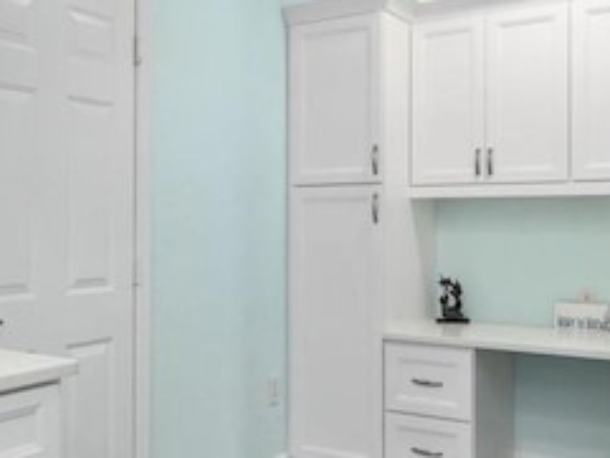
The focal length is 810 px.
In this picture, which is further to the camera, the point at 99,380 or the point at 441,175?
the point at 441,175

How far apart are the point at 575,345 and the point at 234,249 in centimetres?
145

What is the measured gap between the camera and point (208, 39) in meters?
3.37

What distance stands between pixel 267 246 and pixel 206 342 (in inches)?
24.6

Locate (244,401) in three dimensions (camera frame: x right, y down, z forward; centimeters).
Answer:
(-28, 76, 357)

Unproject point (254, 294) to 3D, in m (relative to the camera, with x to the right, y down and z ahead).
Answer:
(-0.24, 0.30, 3.67)

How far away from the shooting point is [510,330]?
3851 mm

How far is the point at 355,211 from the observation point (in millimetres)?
3787

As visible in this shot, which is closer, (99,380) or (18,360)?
(18,360)

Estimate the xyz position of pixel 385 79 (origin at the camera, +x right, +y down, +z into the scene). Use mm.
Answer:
(351, -678, 3750)

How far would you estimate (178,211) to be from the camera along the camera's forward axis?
3.18 metres

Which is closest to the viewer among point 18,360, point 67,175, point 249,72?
point 18,360

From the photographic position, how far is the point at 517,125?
12.4 ft

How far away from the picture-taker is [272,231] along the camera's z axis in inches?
150

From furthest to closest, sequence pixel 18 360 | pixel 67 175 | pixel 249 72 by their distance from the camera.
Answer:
pixel 249 72, pixel 67 175, pixel 18 360

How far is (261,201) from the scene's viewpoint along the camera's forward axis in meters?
3.73

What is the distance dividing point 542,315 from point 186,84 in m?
2.03

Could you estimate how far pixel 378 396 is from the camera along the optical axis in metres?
3.70

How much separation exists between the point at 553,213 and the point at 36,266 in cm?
250

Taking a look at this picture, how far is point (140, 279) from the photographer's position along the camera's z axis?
2.97m

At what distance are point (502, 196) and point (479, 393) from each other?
2.94ft

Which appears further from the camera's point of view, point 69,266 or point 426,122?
point 426,122

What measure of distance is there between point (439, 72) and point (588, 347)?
142 cm
